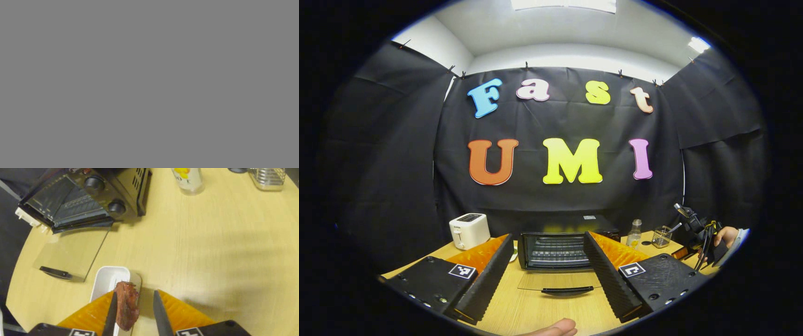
quick check: the food located at column 127, row 305 or the surface at column 233, row 291 closer to cam?
food located at column 127, row 305
quick check: the surface at column 163, row 328 or the white dish located at column 108, row 280 closer to cam?
surface at column 163, row 328
quick check: the surface at column 70, row 307 or the surface at column 229, row 258 closer to cam?
surface at column 229, row 258
quick check: the surface at column 99, row 191 or the surface at column 249, row 283 closer to cam?
surface at column 249, row 283
How far is the surface at column 88, row 170 from me, looking through this camera? Measure in centimeters. Number only.
18.5
